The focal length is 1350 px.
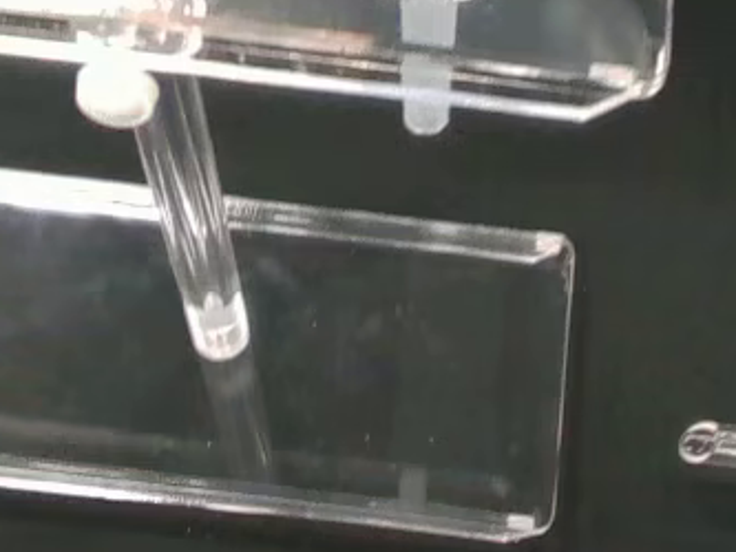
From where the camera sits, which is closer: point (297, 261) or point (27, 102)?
point (297, 261)

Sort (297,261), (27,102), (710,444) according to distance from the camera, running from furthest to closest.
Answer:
(27,102) → (297,261) → (710,444)

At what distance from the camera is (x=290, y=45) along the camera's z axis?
0.722 ft

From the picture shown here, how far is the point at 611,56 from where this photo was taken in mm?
212

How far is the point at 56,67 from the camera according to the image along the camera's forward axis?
44.7 centimetres

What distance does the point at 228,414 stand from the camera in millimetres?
383

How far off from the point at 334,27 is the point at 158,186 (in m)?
0.104

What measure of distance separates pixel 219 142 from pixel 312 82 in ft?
0.694

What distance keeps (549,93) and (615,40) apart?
0.014 m

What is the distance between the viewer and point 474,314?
1.304 feet

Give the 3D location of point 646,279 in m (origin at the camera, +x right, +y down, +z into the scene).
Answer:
(0.084, 0.001, 0.404)

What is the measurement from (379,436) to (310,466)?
2.1 centimetres

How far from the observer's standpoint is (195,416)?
15.06 inches

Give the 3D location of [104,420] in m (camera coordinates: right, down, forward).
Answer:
(-0.072, 0.040, 0.382)

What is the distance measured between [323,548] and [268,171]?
124 mm

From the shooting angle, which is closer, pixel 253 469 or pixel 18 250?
pixel 253 469

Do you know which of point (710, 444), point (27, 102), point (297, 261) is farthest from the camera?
point (27, 102)

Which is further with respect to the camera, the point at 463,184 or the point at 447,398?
the point at 463,184

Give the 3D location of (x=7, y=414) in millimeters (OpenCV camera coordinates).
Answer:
(-99, 38, 384)

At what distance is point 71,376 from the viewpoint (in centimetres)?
38.9

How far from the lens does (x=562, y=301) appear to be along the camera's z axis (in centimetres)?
39.9

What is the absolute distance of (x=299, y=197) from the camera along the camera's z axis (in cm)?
42.1
